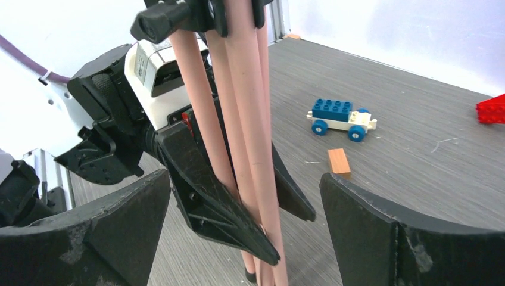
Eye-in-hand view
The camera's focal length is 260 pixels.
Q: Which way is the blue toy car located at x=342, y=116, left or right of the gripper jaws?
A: right
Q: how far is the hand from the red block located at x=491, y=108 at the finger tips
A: approximately 0.449 m
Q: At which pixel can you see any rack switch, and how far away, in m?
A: not visible
